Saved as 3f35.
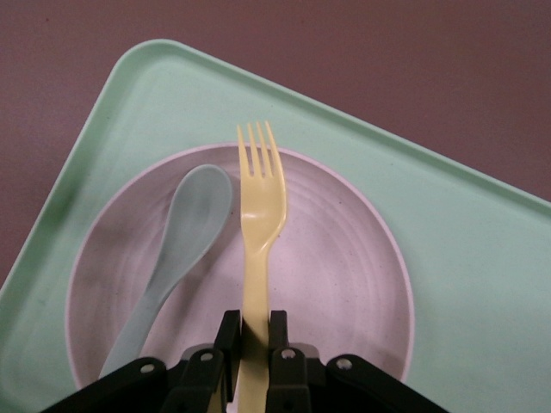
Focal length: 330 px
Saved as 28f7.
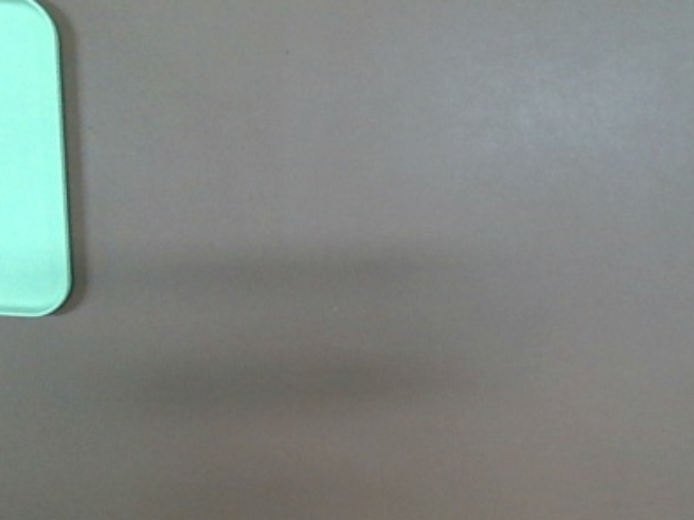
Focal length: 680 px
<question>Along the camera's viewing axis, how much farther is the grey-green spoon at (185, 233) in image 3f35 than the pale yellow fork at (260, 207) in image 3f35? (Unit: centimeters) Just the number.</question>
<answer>3.6</answer>
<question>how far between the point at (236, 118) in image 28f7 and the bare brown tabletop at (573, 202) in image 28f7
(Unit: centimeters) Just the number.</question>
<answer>28.9</answer>
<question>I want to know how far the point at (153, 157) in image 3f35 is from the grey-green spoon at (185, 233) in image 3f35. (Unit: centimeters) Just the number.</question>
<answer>6.1</answer>
